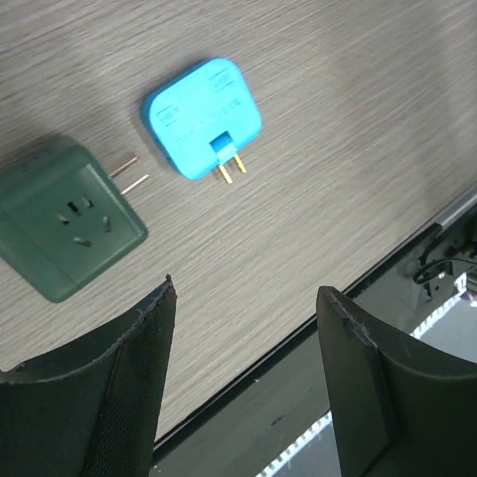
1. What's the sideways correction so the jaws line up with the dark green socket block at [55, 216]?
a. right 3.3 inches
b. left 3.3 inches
b
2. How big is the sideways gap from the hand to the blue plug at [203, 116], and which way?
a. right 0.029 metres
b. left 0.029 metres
b
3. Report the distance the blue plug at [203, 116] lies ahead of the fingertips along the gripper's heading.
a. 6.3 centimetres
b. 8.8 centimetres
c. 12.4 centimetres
c
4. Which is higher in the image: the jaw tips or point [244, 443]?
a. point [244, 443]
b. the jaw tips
b
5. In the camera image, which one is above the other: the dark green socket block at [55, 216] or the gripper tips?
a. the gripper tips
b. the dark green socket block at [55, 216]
b
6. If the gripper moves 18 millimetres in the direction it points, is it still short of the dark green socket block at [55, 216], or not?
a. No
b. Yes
b
